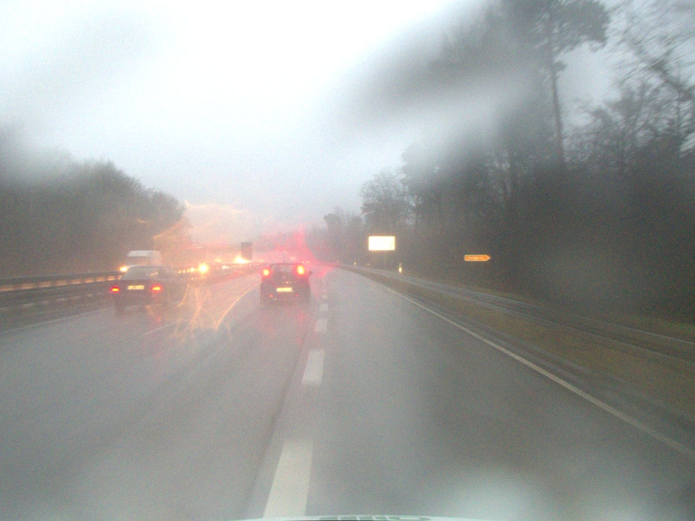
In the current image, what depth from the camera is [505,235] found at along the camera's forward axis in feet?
140

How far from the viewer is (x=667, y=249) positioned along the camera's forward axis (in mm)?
25152

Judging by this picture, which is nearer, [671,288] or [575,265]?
[671,288]

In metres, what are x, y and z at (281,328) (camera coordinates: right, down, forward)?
(-2.10, 2.05, 22.26)

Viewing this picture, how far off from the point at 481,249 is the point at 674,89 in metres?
23.9

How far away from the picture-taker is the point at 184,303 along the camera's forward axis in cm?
2025

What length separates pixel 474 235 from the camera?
4316cm

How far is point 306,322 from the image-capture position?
73.1 ft

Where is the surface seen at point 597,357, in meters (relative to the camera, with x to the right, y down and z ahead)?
(3.93, 1.46, 11.08)

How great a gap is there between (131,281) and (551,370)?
43.9 feet

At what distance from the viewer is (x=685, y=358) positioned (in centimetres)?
742

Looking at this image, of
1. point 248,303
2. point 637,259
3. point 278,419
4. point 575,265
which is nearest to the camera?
point 278,419

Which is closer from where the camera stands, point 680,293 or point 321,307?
point 680,293

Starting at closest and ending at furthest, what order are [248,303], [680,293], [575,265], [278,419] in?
[278,419] → [680,293] → [248,303] → [575,265]

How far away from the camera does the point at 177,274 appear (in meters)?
20.1

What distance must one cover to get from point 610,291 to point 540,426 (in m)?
19.0

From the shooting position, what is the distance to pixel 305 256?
73.4 feet

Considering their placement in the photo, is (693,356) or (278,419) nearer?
(278,419)

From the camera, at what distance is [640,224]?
93.7 feet

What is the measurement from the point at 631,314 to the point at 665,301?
118 centimetres

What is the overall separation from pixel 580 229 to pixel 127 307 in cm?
1753

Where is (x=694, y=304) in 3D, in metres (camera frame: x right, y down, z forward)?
(9.12, 1.10, 18.57)

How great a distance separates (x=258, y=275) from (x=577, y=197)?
14646 mm
